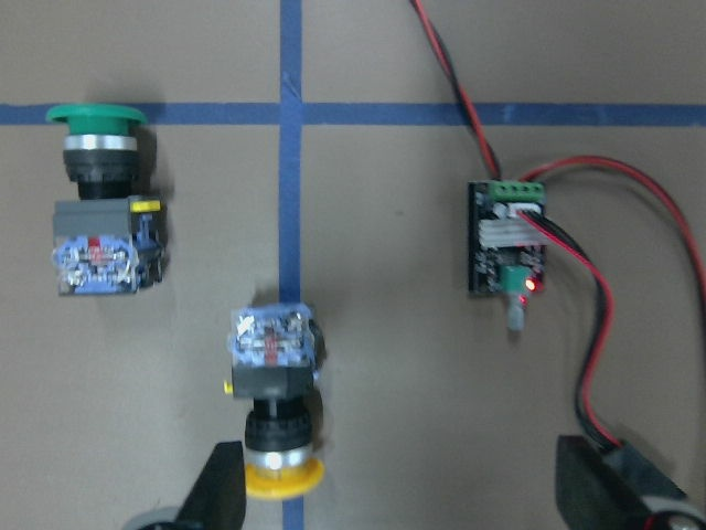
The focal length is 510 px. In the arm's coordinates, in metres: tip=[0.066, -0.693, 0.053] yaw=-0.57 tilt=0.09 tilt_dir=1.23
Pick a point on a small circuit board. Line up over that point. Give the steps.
Small circuit board: pixel (505, 248)
Where the gripper would land: (387, 384)
Offset right in the picture ≈ 0.054 m
Offset up in the picture ≈ 0.063 m
Picture right, in the arm's axes = (cos(yaw), sin(yaw)) = (cos(-0.57), sin(-0.57)) = (0.842, -0.540)
Picture up, in the arm's axes = (-sin(yaw), cos(yaw)) = (0.540, 0.842)
Move = offset right × picture right + offset up × picture up = 0.054 × (0.842, -0.540) + 0.063 × (0.540, 0.842) = (0.079, 0.024) m
New position = tip + move = (0.066, -0.693) + (0.079, 0.024) = (0.145, -0.669) m
Distance to move = √(0.079² + 0.024²) = 0.083 m
Lined up to begin with (within 0.02 m)? 0.083 ≥ 0.02, so no
